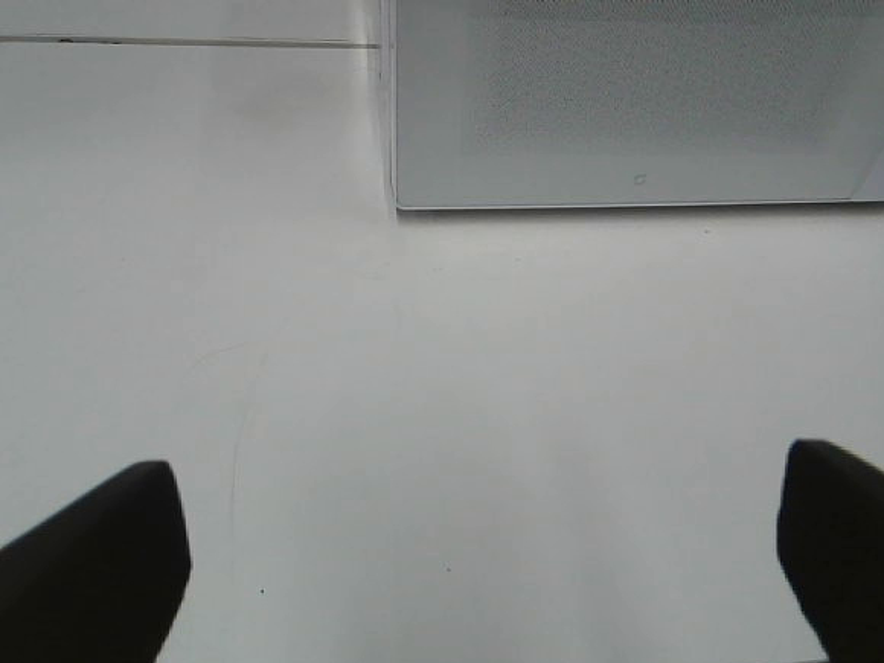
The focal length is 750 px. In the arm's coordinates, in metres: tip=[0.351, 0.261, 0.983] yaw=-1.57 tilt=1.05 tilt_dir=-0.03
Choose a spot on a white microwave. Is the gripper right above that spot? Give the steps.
White microwave: at (640, 107)
Where the gripper would land: below the picture
Offset right in the picture ≈ 0.116 m
Offset up in the picture ≈ 0.371 m
Picture right, in the arm's axes = (cos(yaw), sin(yaw)) = (cos(-1.57), sin(-1.57)) = (0.001, -1.000)
Picture up, in the arm's axes = (-sin(yaw), cos(yaw)) = (1.000, 0.001)
Move = offset right · picture right + offset up · picture up = 0.116 · (0.001, -1.000) + 0.371 · (1.000, 0.001) = (0.371, -0.116) m
Target = tip + move = (0.351, 0.261) + (0.371, -0.116) = (0.722, 0.145) m
Length of the move = √(0.371² + (-0.116)²) = 0.389 m
Lined up (within 0.02 m)? 0.389 ≥ 0.02, so no
